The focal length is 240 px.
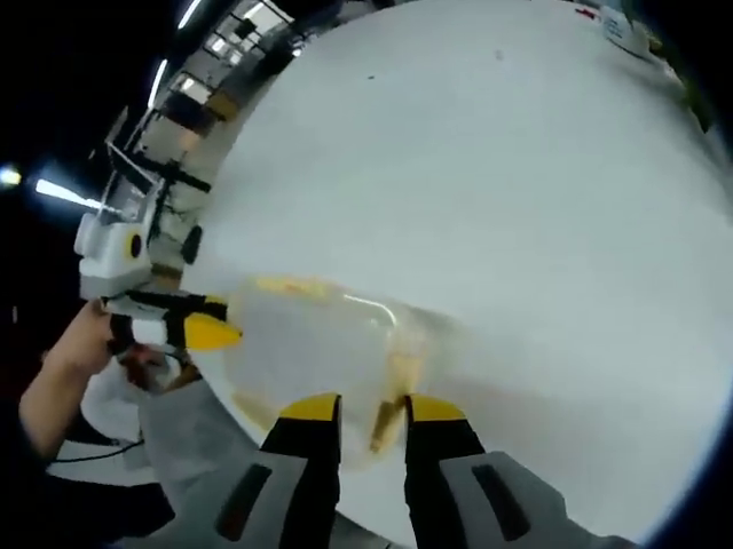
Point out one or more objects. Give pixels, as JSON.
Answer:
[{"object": "container", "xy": [309, 337]}]

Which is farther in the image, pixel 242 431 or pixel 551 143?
pixel 242 431

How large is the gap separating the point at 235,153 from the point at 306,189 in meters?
0.43

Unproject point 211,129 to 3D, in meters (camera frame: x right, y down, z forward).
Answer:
(-3.533, -3.364, 3.740)

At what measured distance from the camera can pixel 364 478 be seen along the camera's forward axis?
178mm

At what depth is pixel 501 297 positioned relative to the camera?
16.2cm

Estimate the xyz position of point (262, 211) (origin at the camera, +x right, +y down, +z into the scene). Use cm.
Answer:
(-17.1, -11.1, 34.9)

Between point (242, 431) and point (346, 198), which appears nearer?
point (346, 198)

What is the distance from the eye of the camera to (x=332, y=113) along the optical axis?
32.5cm

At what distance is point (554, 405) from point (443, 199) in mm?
195

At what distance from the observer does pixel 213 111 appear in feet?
10.13

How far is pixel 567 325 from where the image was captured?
13.1 cm

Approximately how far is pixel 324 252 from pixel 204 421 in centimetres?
36.4

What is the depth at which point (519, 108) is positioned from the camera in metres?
0.17

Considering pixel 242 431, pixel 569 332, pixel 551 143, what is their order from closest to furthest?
pixel 569 332 → pixel 551 143 → pixel 242 431

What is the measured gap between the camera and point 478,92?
0.663ft

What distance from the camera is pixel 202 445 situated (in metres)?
0.24

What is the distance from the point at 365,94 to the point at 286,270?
29.6cm
